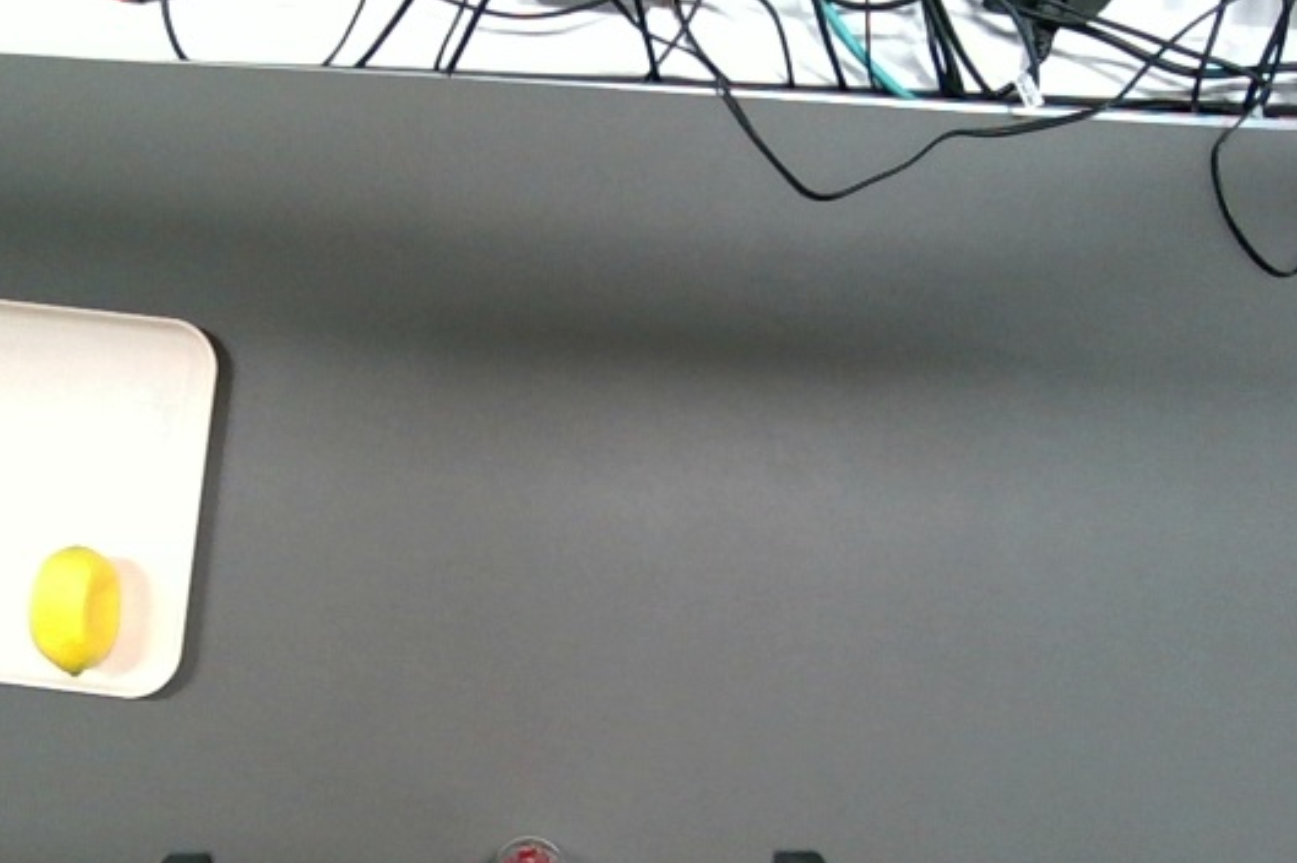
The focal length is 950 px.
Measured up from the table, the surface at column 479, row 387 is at 0.0 cm.
